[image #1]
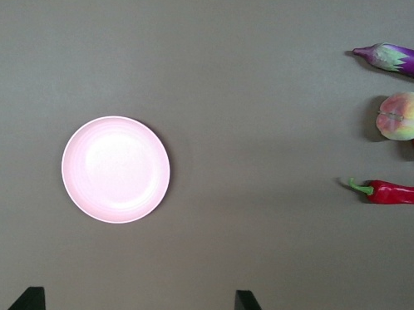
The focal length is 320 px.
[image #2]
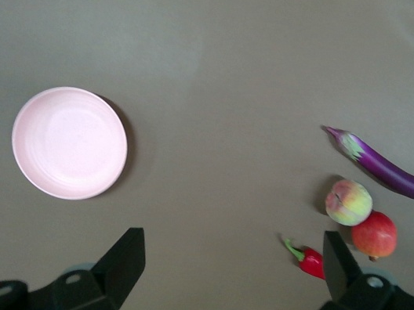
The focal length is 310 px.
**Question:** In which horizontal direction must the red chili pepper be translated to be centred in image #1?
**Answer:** Left

